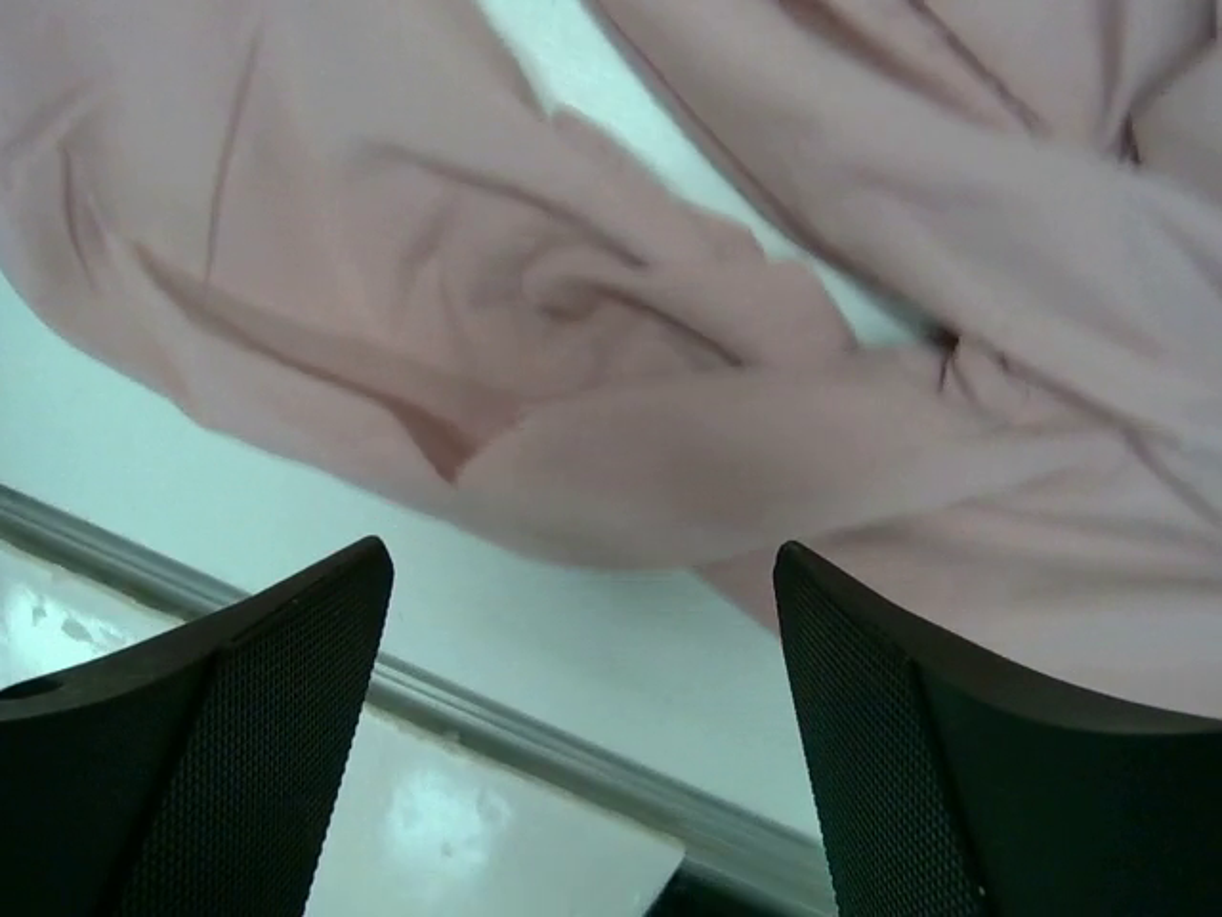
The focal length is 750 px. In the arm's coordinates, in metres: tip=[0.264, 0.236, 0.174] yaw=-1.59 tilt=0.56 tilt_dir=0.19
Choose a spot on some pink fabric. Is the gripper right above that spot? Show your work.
Pink fabric: pixel (312, 214)
Spot straight below the gripper: (632, 423)
Gap right in the picture ≈ -0.134 m
Gap up in the picture ≈ 0.062 m
Picture right, in the arm's axes = (cos(yaw), sin(yaw)) = (cos(-1.59), sin(-1.59)) = (-0.019, -1.000)
Picture up, in the arm's axes = (-sin(yaw), cos(yaw)) = (1.000, -0.019)
Move = gap right × picture right + gap up × picture up = -0.134 × (-0.019, -1.000) + 0.062 × (1.000, -0.019) = (0.065, 0.133) m
Goal = tip + move = (0.264, 0.236) + (0.065, 0.133) = (0.329, 0.369) m
Length of the move = √(0.065² + 0.133²) = 0.148 m
Lined up (within 0.02 m)? 0.148 ≥ 0.02, so no
